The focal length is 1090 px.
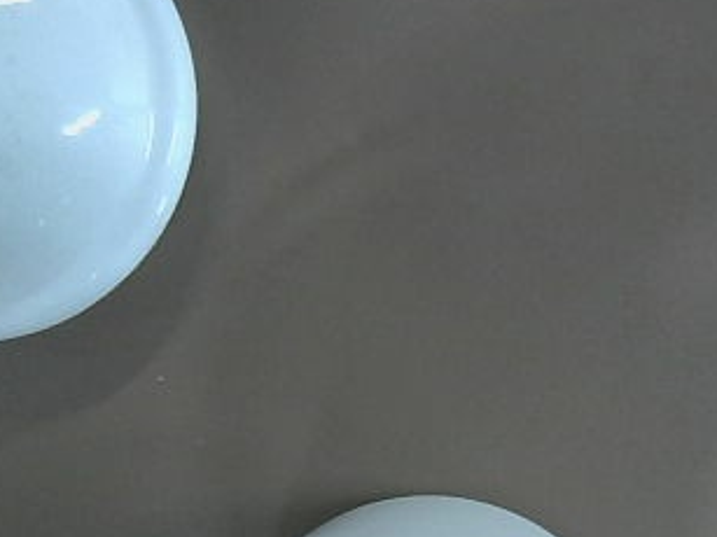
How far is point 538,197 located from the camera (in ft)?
0.807

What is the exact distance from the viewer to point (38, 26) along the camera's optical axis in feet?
0.838

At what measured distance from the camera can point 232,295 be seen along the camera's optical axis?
262 millimetres

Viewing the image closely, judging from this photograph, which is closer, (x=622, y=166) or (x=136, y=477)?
(x=622, y=166)

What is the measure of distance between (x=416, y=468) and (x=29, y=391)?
96mm

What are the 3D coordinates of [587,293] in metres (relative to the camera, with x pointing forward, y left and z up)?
(0.242, -0.052, -0.005)

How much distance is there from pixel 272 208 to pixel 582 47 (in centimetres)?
8.1

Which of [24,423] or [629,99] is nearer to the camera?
[629,99]

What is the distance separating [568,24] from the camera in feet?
0.810

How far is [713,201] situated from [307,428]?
0.350ft

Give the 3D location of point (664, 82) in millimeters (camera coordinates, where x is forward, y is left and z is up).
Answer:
(241, -69, 42)

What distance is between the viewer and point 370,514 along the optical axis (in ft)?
0.798

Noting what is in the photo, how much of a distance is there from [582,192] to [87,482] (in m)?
0.136

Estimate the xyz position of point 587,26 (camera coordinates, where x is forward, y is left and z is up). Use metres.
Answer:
(0.246, -0.052, 0.055)

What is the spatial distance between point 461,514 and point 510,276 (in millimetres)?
55

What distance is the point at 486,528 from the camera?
9.23 inches

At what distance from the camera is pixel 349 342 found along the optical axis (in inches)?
10.02

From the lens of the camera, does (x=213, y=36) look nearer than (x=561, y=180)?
No

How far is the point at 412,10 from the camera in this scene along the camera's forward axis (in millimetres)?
256

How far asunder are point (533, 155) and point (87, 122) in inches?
3.91

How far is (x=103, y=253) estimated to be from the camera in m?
0.255
